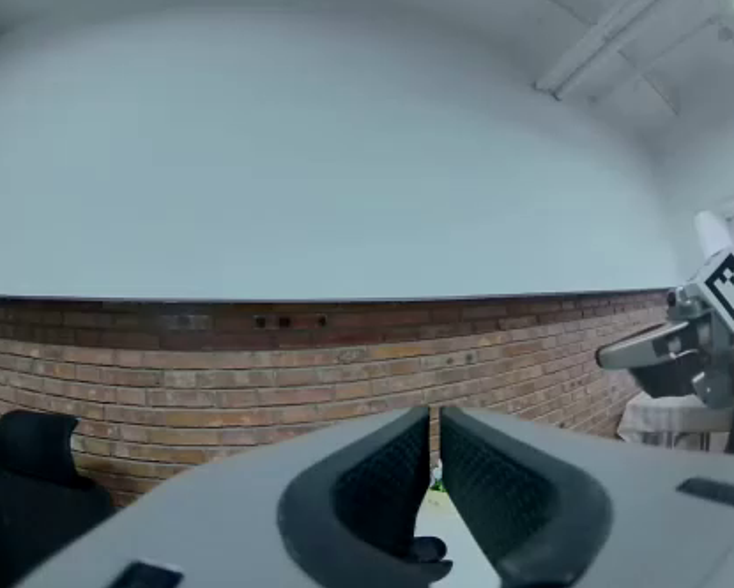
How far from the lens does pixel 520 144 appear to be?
1.074 metres

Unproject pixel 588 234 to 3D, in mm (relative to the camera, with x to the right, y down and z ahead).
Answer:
(1156, -311, 1086)

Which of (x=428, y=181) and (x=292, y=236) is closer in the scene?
(x=292, y=236)

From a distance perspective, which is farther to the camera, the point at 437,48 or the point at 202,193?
the point at 437,48

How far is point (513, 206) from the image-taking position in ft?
3.231

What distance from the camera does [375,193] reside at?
2.797 feet

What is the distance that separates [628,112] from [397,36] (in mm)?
2521

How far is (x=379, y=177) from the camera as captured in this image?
2.841 ft

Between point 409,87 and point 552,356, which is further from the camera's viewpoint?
point 552,356

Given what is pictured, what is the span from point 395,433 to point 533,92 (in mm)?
2004

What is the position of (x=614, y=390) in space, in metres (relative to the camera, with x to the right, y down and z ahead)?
(1.441, 0.619, 1.131)

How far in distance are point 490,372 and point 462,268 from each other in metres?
0.465

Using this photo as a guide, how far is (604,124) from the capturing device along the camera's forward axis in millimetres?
1423

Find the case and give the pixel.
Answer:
(425, 549)

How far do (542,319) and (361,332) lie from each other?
2.819ft

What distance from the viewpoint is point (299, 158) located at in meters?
0.817

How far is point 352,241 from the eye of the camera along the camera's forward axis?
0.812 m

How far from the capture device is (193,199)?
2.399ft
